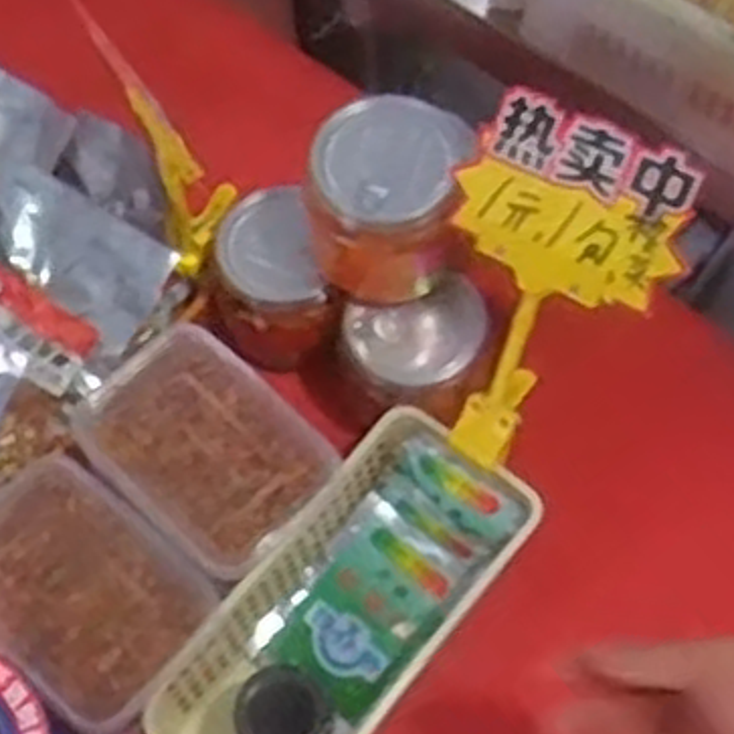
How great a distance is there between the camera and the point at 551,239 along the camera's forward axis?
79.3 centimetres

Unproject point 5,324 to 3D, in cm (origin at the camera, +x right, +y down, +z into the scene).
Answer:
(-26.5, -3.1, 94.4)

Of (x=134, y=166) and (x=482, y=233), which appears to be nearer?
(x=482, y=233)

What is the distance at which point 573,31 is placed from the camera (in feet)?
3.20

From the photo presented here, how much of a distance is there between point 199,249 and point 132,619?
28.5cm

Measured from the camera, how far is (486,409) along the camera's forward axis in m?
0.87

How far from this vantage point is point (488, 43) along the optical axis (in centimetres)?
103.2

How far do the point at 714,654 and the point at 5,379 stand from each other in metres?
0.48

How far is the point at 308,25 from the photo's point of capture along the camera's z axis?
132.6 centimetres

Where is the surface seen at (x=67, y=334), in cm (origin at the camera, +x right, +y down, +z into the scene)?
(-21.6, -2.3, 93.1)

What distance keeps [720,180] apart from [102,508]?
0.52 m

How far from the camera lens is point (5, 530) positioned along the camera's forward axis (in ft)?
2.77

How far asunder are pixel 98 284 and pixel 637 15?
427mm

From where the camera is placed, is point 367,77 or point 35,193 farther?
point 367,77

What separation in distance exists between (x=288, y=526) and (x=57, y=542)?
154 mm

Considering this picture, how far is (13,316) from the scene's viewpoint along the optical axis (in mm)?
942

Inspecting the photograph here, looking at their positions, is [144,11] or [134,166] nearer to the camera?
[134,166]

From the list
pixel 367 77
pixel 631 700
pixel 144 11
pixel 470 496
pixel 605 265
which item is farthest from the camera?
pixel 367 77

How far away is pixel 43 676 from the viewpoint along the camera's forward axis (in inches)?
31.94

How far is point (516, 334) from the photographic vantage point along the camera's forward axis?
0.82 meters

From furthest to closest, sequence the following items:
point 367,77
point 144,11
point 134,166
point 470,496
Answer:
point 367,77, point 144,11, point 134,166, point 470,496

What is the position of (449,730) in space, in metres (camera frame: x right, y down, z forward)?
(0.054, 0.237, 0.850)

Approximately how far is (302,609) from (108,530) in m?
0.14
